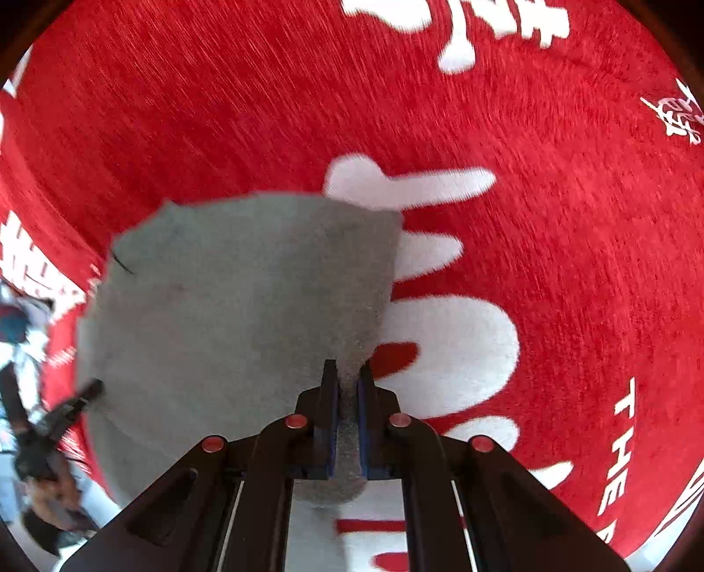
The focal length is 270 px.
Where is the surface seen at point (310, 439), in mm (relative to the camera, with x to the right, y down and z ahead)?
(-11, 43, 73)

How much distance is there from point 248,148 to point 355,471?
23.7cm

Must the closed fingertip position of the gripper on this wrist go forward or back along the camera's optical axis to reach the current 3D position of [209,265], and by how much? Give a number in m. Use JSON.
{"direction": "forward", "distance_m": 0.044}

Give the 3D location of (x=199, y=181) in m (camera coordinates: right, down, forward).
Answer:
(-0.133, -0.104, 0.201)

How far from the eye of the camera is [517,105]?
0.14 meters

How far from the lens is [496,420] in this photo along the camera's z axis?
0.409ft

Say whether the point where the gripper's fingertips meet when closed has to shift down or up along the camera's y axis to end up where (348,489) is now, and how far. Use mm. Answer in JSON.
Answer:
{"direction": "down", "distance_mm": 67}

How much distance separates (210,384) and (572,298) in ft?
0.78

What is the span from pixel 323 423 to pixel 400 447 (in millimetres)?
26

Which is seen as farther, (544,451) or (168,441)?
(168,441)

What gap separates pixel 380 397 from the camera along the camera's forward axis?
93mm

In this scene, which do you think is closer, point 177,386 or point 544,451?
point 544,451

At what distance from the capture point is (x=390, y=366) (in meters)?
0.14

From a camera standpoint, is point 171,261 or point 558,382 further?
point 171,261

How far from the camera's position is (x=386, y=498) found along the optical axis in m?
0.12

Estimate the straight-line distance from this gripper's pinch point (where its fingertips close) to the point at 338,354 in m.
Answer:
0.01

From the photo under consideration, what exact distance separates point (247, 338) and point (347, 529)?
0.449 feet

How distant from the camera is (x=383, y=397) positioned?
93 mm

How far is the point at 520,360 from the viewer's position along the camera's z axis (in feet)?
0.42

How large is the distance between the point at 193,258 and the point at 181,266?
0.01 meters

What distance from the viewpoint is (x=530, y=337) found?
0.13m

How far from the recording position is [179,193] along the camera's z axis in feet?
0.68

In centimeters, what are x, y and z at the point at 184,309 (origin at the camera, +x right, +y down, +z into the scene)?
(-11.9, 0.9, 17.1)

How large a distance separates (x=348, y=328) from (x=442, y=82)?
19.7 centimetres

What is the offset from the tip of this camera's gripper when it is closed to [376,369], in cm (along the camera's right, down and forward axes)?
(1.4, 0.3, 1.6)
